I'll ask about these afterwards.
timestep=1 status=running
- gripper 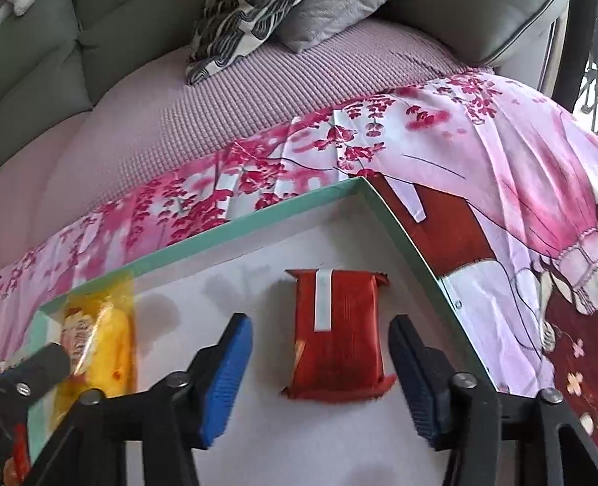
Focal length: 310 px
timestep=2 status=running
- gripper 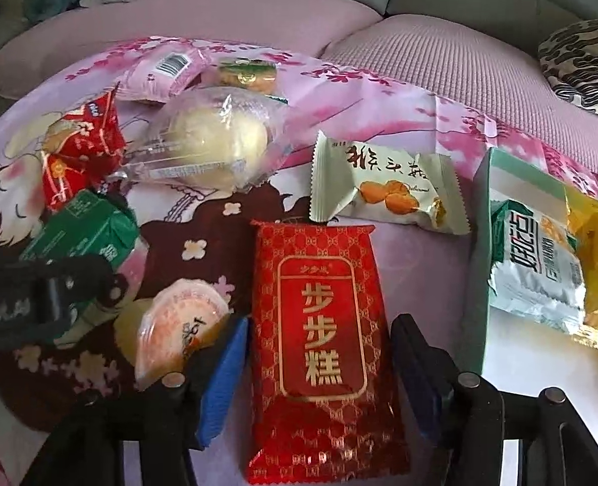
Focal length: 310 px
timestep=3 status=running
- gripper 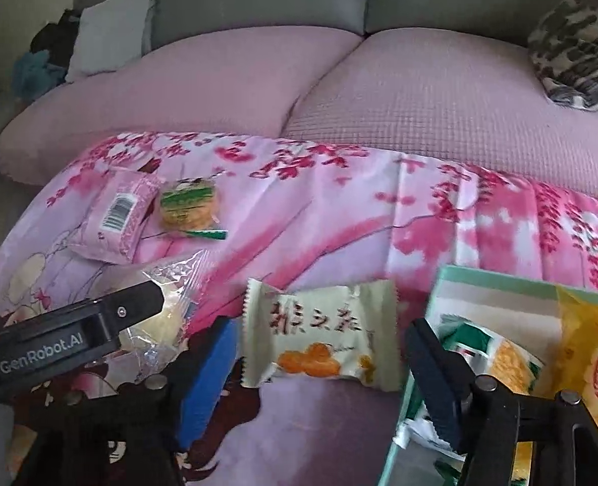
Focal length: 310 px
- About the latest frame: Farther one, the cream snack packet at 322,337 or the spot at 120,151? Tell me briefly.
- The spot at 120,151, by depth.
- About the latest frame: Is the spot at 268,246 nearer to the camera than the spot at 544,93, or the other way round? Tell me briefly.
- It's the spot at 268,246.
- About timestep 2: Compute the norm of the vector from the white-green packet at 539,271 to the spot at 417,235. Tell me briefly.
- Around 68 millimetres.
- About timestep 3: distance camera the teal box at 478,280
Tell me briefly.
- It's 151 millimetres away.
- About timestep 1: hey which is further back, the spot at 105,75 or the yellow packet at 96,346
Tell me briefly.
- The spot at 105,75, by depth.
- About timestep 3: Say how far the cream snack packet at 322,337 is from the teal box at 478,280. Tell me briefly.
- About 91 millimetres.
